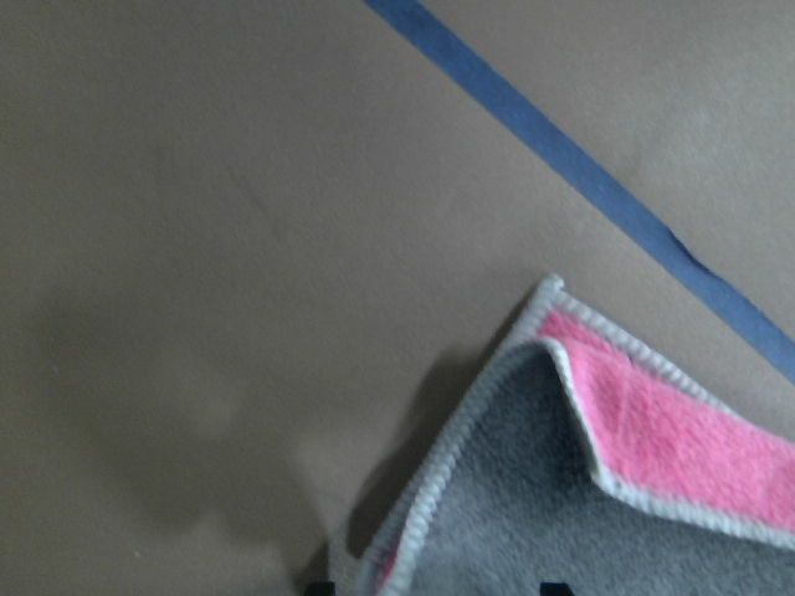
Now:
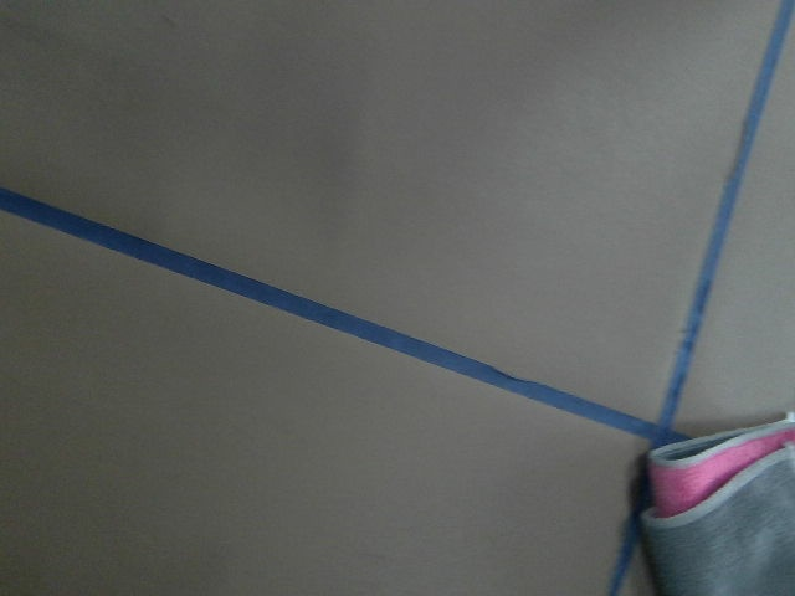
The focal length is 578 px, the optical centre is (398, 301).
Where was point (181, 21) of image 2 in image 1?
out of view
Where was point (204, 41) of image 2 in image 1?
out of view
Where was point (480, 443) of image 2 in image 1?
[421, 285]
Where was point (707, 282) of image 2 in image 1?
out of view
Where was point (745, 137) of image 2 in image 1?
out of view
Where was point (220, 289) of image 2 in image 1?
out of view
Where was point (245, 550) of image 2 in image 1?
out of view
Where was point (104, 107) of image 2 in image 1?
out of view
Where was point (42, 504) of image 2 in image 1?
out of view
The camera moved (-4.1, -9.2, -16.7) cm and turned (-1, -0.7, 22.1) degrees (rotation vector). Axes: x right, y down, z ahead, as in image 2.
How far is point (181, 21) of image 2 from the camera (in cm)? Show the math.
In image 1: out of view, so can't triangulate
Estimated depth ≈ 30.4 cm
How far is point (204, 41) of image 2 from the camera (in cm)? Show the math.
In image 1: out of view, so can't triangulate
Estimated depth ≈ 30.6 cm
